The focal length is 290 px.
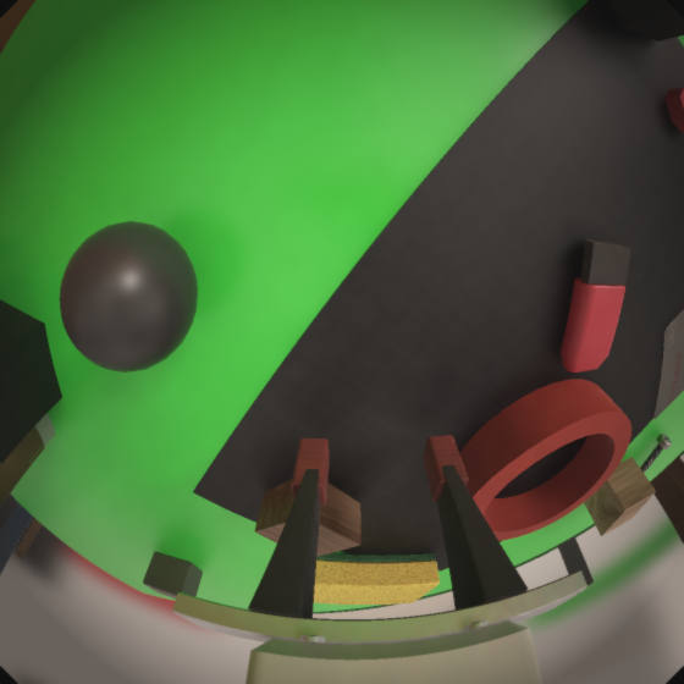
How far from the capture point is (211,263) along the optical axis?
8.5 centimetres

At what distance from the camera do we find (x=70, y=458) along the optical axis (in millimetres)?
151

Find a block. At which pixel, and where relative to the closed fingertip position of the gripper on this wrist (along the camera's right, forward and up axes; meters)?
[332, 518], offset (-0.017, 0.014, -0.040)

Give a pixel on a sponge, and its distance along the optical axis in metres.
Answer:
(374, 578), 0.155 metres

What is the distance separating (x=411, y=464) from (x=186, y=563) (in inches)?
11.07

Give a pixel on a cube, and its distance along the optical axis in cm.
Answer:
(619,497), 11.6 cm

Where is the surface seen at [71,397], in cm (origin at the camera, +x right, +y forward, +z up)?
(-15.9, 11.7, -3.3)

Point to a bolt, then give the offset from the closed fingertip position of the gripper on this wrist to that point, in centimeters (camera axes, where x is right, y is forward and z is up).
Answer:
[650,459], offset (24.3, 3.0, -5.9)

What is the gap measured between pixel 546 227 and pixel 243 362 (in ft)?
0.38

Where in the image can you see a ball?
(128,296)

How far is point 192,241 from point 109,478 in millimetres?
197

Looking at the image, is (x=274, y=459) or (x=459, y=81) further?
(x=274, y=459)

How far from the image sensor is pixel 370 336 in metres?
0.09

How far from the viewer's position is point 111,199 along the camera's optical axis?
73 mm

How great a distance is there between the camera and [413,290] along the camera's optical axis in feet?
0.28

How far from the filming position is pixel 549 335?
0.09 m

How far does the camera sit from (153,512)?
0.17m

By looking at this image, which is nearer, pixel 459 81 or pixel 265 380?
pixel 459 81

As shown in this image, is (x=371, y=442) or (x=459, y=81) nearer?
(x=459, y=81)

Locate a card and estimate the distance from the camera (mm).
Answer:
[668,364], 96 mm

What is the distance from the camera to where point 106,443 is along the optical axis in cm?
13.3

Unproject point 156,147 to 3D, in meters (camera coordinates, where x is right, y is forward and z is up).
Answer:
(-0.060, 0.066, 0.063)

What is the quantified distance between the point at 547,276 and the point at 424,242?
47mm
